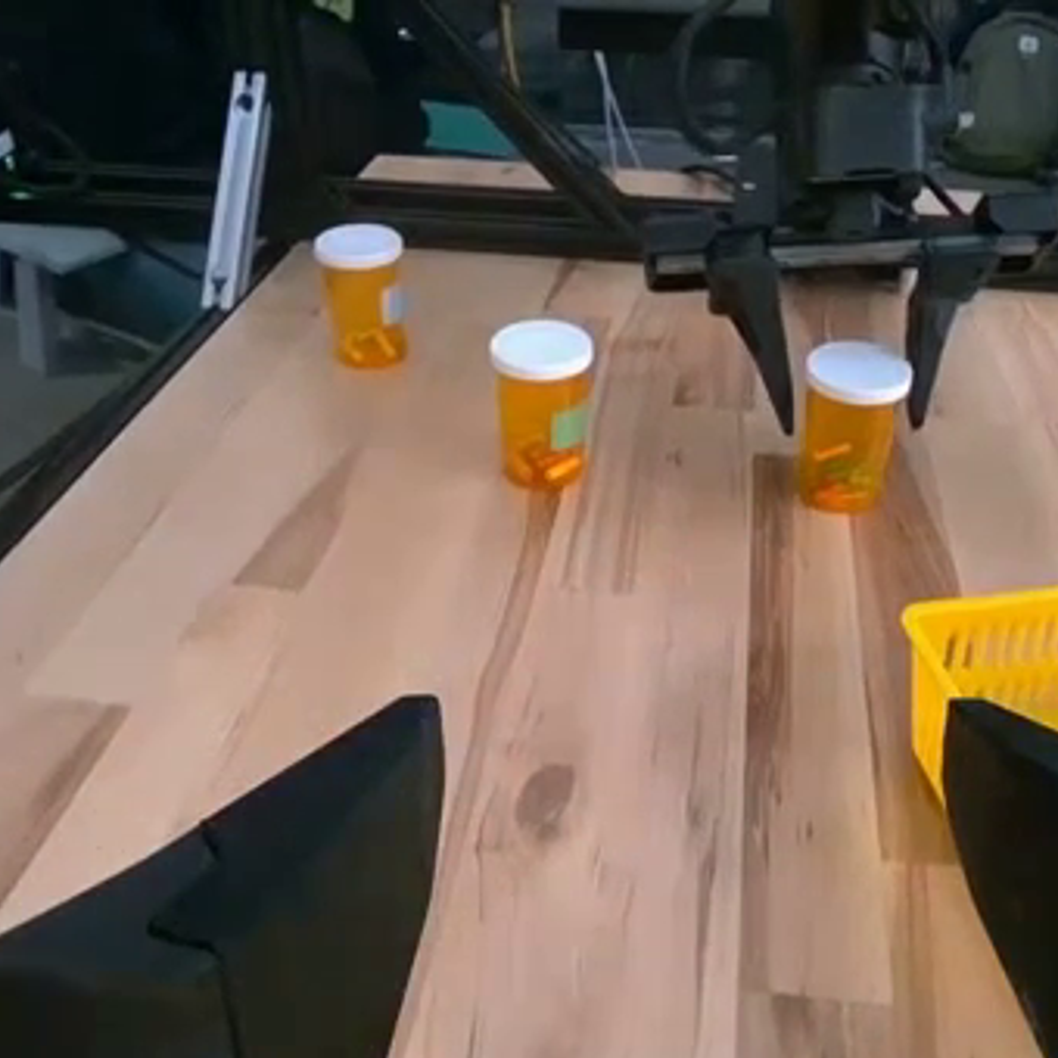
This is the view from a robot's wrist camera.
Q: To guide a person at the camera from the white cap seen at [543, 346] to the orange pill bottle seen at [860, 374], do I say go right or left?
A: right
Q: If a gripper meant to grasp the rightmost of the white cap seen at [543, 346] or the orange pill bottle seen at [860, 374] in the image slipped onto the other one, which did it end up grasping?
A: the white cap
